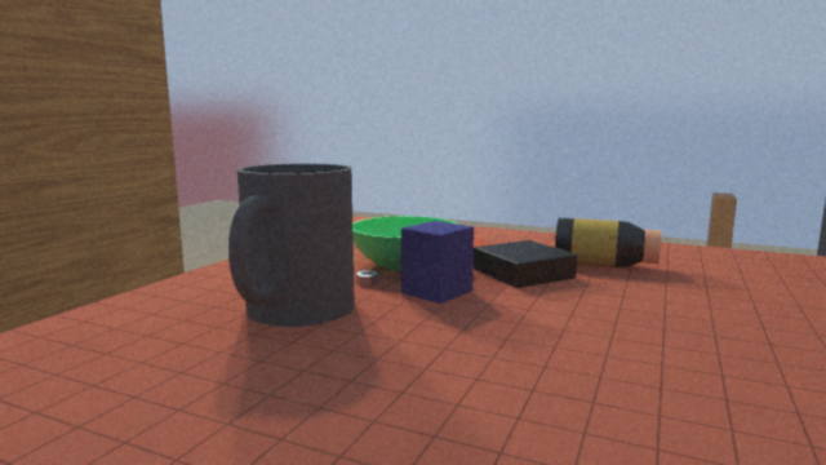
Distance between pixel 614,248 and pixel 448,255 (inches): 6.7 in
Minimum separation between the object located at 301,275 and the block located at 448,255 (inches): 1.6 in
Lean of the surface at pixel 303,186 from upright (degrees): 0°
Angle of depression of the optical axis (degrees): 12°
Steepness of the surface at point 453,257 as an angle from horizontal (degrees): 90°
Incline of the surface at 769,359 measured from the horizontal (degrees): 0°
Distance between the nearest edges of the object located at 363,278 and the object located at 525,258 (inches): 3.7 in
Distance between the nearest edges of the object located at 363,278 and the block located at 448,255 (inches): 1.2 in
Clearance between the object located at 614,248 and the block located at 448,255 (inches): 4.3 in
